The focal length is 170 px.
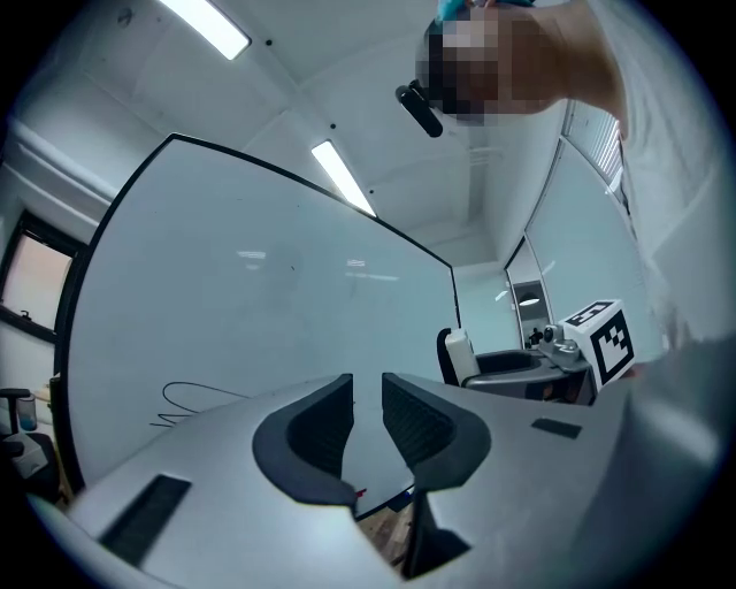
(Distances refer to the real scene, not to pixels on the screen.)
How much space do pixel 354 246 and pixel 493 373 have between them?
0.426 meters

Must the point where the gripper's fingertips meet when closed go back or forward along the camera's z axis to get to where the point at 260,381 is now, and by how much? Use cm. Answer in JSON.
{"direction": "forward", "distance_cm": 14.3}

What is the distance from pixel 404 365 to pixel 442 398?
44.6 cm

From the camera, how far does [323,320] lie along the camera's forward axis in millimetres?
362

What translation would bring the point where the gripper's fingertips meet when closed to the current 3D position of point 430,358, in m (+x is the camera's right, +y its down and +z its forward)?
(0.212, 0.179, 0.467)

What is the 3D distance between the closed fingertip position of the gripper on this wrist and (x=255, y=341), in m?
0.260

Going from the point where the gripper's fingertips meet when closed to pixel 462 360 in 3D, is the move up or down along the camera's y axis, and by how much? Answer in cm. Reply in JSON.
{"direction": "down", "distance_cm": 2.1}

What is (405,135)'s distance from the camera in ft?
4.846

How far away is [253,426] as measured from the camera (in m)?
0.047

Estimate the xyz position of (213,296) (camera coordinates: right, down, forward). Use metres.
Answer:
(-0.263, 0.005, 0.237)

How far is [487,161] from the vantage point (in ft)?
5.322

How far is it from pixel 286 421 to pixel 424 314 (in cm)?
60.9

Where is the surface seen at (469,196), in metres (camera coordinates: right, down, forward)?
(1.627, -1.567, 2.359)

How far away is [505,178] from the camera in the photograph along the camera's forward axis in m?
1.509

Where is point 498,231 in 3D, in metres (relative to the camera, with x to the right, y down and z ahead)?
(1.932, -0.915, 2.159)

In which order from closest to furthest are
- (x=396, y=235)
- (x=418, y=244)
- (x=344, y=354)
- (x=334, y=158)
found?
(x=344, y=354) → (x=396, y=235) → (x=418, y=244) → (x=334, y=158)

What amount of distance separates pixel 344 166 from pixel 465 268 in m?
2.261

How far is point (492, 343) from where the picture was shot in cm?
203.4

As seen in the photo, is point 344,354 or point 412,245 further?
point 412,245

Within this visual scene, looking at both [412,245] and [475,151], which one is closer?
[412,245]

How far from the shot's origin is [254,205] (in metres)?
0.316

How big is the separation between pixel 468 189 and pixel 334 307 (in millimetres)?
2767

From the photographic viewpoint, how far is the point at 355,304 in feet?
1.402

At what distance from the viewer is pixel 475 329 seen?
219.0 cm

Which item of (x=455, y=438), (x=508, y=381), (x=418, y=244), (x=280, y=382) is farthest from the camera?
(x=418, y=244)

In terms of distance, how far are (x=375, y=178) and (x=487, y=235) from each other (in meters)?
2.084

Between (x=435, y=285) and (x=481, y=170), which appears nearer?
(x=435, y=285)
